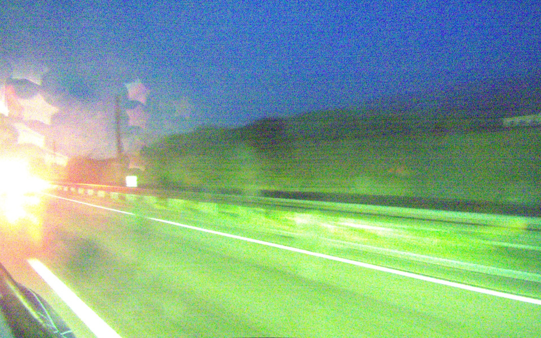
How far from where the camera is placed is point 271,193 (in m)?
8.53

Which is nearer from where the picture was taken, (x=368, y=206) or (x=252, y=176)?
(x=368, y=206)

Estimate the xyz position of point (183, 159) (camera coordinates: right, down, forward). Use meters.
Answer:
(-3.49, -0.35, 11.77)

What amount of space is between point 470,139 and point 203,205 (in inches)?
328

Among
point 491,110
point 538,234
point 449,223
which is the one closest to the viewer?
point 538,234

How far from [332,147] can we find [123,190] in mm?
10502

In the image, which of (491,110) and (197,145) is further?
(197,145)

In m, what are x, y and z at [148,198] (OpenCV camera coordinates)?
(-5.67, 1.45, 13.59)

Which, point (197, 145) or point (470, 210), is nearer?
point (470, 210)

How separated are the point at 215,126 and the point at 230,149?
129cm

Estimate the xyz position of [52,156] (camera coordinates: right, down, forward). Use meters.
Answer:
(-48.54, -2.57, 63.91)

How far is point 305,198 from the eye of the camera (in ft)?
25.2

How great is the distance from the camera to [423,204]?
5855 millimetres

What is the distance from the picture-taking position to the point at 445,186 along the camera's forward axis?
560 centimetres

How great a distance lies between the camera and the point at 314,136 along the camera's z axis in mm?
7511

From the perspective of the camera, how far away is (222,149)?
9.89m

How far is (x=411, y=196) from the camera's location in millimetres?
6017

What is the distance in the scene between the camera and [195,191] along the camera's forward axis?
36.4 feet

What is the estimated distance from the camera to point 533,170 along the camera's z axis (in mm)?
4765

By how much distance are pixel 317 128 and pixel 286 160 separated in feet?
4.17

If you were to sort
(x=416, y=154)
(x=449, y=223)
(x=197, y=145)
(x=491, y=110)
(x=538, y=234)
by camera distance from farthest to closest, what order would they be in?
1. (x=197, y=145)
2. (x=416, y=154)
3. (x=491, y=110)
4. (x=449, y=223)
5. (x=538, y=234)

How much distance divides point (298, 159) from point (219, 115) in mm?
3676

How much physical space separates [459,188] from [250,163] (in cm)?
565
